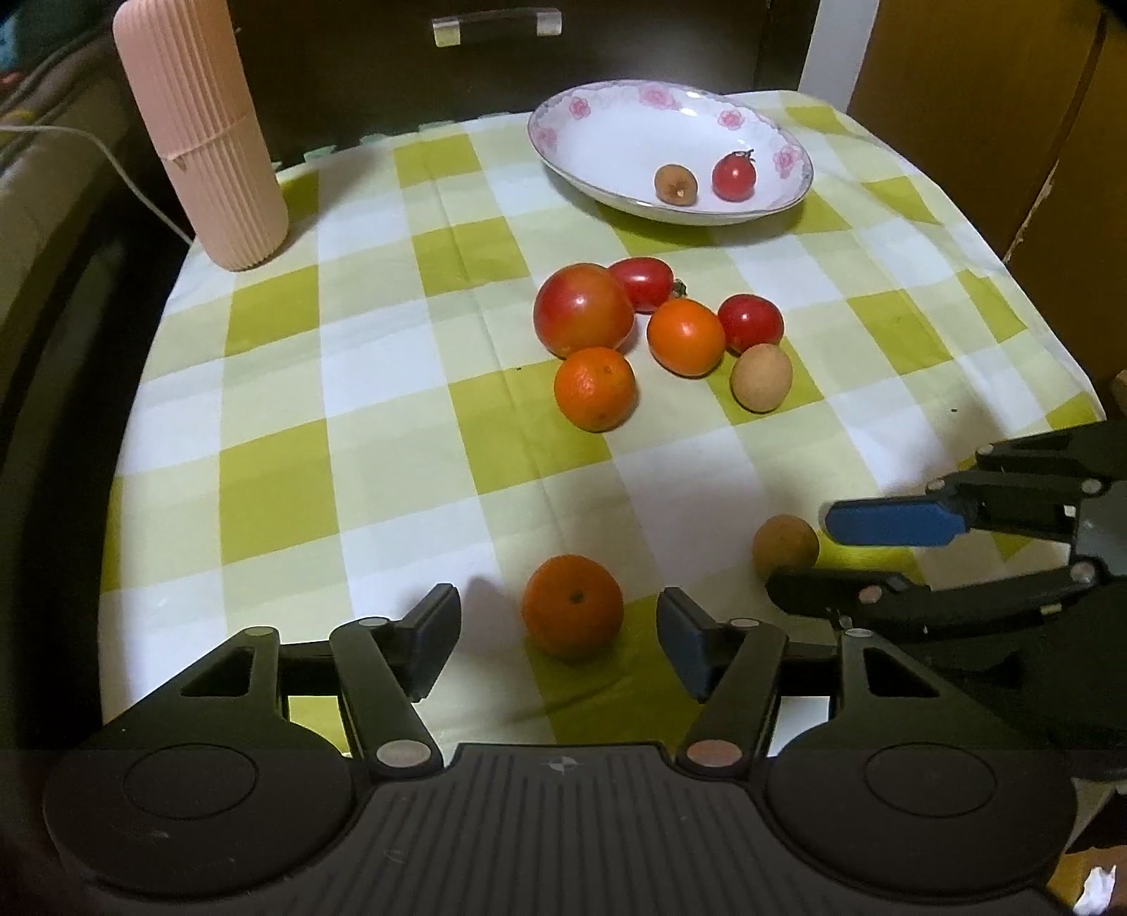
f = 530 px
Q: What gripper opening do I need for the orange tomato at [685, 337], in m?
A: Around 0.036 meters across.
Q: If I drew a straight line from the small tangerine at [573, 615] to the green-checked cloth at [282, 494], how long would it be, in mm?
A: Straight line: 130 millimeters.
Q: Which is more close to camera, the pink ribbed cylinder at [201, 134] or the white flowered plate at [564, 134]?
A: The pink ribbed cylinder is closest.
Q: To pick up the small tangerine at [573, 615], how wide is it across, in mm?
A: Around 32 millimeters across.
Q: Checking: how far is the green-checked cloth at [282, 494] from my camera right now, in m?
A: Approximately 0.195 meters.
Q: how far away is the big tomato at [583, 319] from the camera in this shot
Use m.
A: Close to 0.204 meters.
